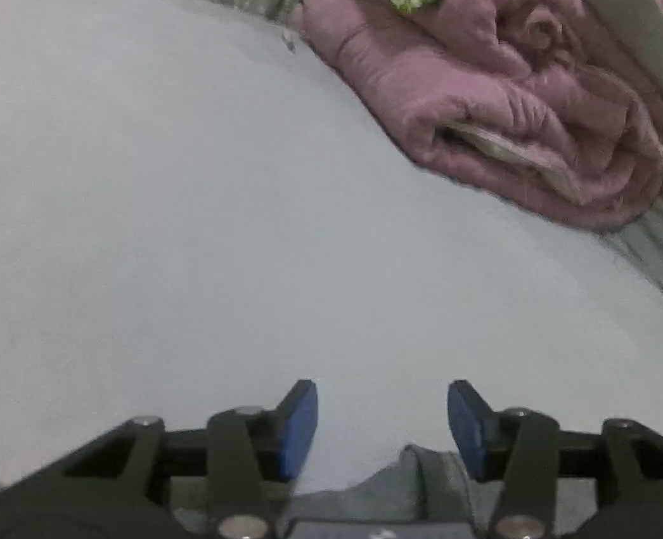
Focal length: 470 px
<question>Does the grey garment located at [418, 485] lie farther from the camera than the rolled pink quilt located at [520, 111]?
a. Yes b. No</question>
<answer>b</answer>
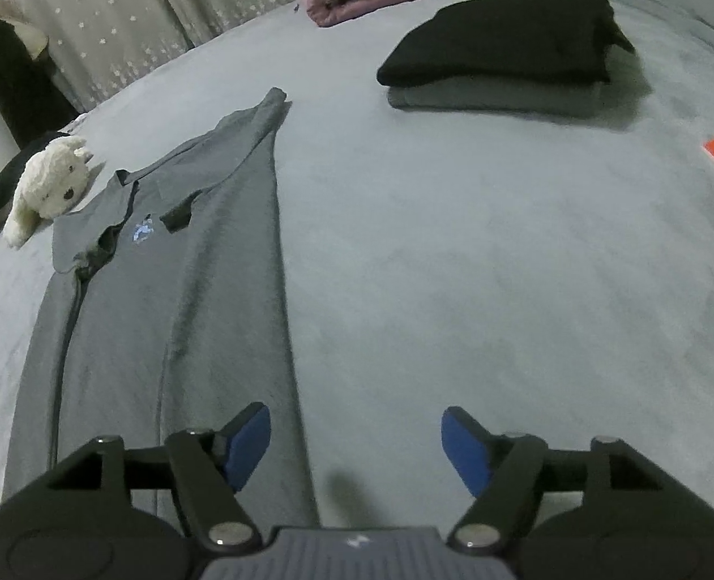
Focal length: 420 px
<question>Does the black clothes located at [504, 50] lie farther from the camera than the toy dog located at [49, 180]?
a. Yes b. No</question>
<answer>b</answer>
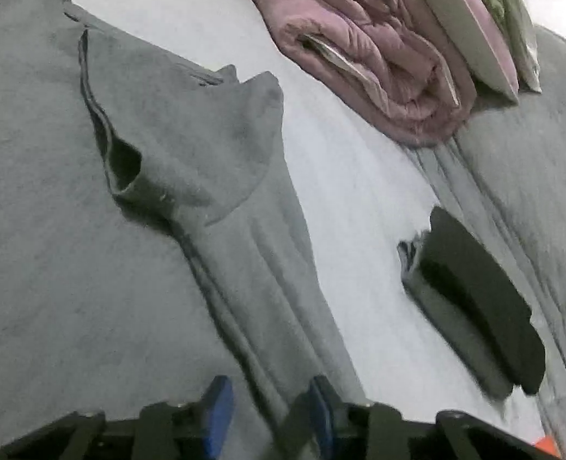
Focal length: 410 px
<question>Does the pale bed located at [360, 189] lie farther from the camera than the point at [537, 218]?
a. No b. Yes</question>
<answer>a</answer>
